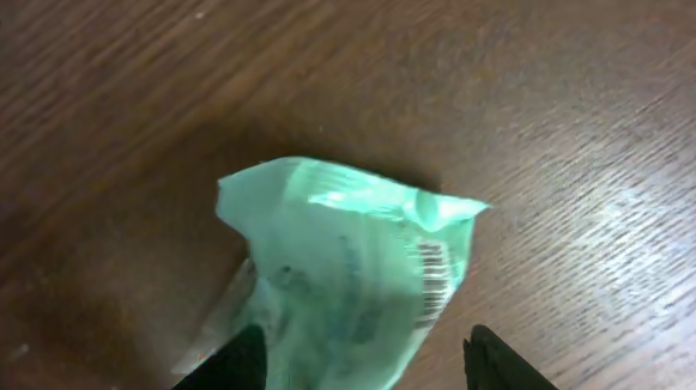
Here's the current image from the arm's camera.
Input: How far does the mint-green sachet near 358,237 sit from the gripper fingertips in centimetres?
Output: About 3.5 cm
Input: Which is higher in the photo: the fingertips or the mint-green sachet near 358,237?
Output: The mint-green sachet near 358,237
